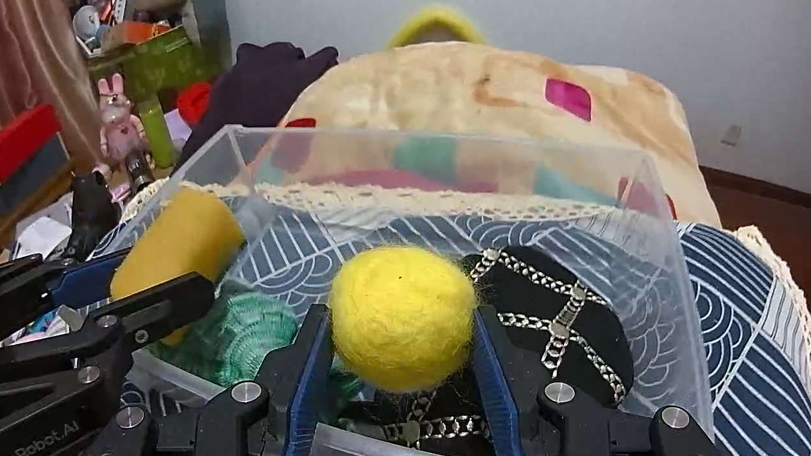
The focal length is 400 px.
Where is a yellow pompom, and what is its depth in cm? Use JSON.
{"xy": [400, 304], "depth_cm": 10.6}
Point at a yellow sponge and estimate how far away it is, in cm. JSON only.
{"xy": [196, 233], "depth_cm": 15.4}
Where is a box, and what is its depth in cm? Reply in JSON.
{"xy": [361, 190], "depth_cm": 26.2}
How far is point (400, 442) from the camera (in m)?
0.133
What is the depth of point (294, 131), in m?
0.234
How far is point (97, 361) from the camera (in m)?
0.085
